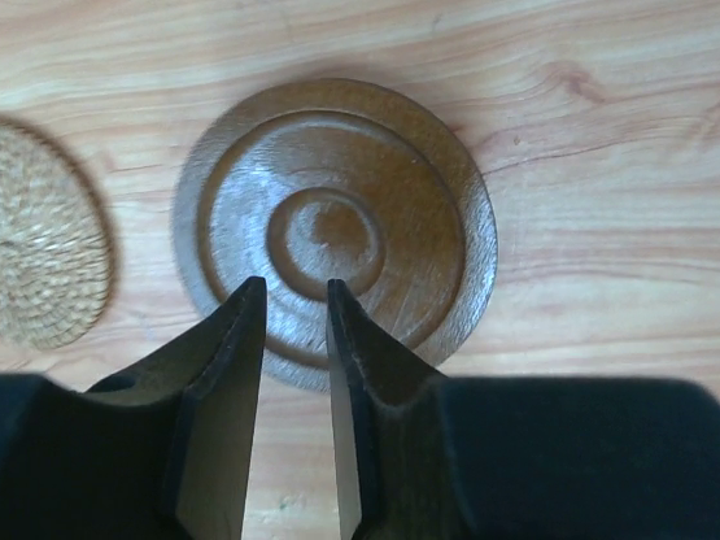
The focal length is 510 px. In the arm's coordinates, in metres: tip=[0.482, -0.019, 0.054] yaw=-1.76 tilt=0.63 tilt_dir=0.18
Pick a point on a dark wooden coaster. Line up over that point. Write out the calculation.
Dark wooden coaster: pixel (324, 179)
Spot straight below the gripper: (314, 264)
Offset right in the image ~ 0.003 m
Offset up in the image ~ 0.030 m
Image right, in the arm's axes = (cos(yaw), sin(yaw)) = (cos(-1.76), sin(-1.76)) = (-0.188, -0.982)
Image up, in the arm's axes = (-sin(yaw), cos(yaw)) = (0.982, -0.188)
Move = offset right * image right + offset up * image up = 0.003 * (-0.188, -0.982) + 0.030 * (0.982, -0.188) = (0.029, -0.009) m
Target = tip + move = (0.482, -0.019) + (0.029, -0.009) = (0.511, -0.028) m
Distance to move = sqrt(0.029**2 + (-0.009)**2) = 0.030 m
Already lined up (within 0.02 m)? 0.030 >= 0.02, so no
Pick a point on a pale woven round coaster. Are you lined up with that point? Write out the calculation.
Pale woven round coaster: pixel (7, 222)
Spot straight below the gripper: (314, 264)
Offset right in the image ~ -0.131 m
Offset up in the image ~ 0.004 m
Image right, in the arm's axes = (cos(yaw), sin(yaw)) = (cos(-1.76), sin(-1.76)) = (-0.188, -0.982)
Image up, in the arm's axes = (-sin(yaw), cos(yaw)) = (0.982, -0.188)
Move = offset right * image right + offset up * image up = -0.131 * (-0.188, -0.982) + 0.004 * (0.982, -0.188) = (0.029, 0.128) m
Target = tip + move = (0.482, -0.019) + (0.029, 0.128) = (0.511, 0.109) m
Distance to move = sqrt(0.029**2 + 0.128**2) = 0.131 m
Lined up (within 0.02 m)? 0.131 >= 0.02, so no
